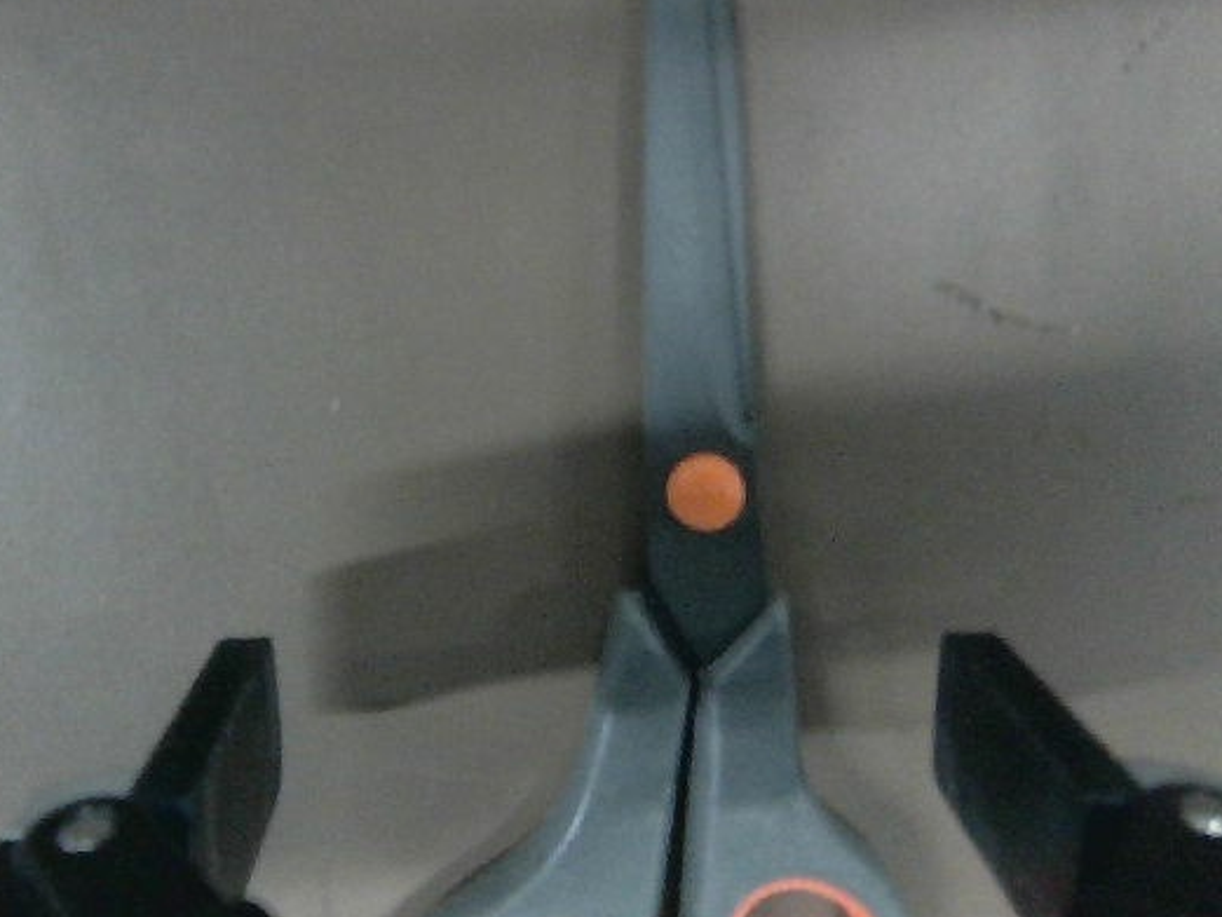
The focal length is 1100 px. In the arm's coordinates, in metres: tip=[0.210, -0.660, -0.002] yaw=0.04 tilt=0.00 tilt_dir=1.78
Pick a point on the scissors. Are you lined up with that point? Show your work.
Scissors: at (688, 824)
Where the gripper would land: (607, 654)
Error right in the picture ≈ 0.010 m
Error up in the picture ≈ -0.019 m
Picture right, in the arm's axes = (cos(yaw), sin(yaw)) = (cos(0.04), sin(0.04)) = (0.999, 0.040)
Picture up, in the arm's axes = (-sin(yaw), cos(yaw)) = (-0.040, 0.999)
Move = error right * picture right + error up * picture up = 0.010 * (0.999, 0.040) + (-0.019) * (-0.040, 0.999) = (0.011, -0.019) m
Goal = tip + move = (0.210, -0.660) + (0.011, -0.019) = (0.221, -0.679) m
Length of the move = sqrt(0.011^2 + (-0.019)^2) = 0.022 m
Lined up (within 0.02 m)? 0.022 >= 0.02, so no
